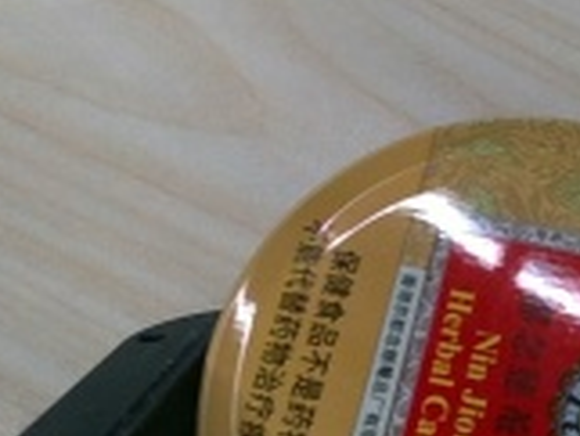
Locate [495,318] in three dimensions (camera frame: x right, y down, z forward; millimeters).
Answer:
(19, 9, 70)

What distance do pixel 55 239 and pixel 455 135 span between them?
6.9 cm

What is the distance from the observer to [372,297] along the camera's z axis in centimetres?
7.4

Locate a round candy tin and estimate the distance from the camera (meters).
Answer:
[534,423], 0.065 meters

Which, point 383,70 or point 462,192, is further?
point 383,70

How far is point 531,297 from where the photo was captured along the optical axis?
70 millimetres

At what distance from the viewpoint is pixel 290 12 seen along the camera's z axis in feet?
0.444

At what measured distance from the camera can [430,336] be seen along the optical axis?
2.79 inches

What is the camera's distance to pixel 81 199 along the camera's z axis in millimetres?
126

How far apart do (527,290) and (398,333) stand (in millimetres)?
13

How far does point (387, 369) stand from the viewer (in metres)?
0.071

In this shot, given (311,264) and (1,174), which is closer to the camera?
(311,264)

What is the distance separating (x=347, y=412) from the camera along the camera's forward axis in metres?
0.070

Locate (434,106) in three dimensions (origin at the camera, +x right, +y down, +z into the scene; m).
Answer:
(0.023, -0.017, 0.122)

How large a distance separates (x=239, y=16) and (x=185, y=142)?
25 millimetres

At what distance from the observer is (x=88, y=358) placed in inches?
4.50
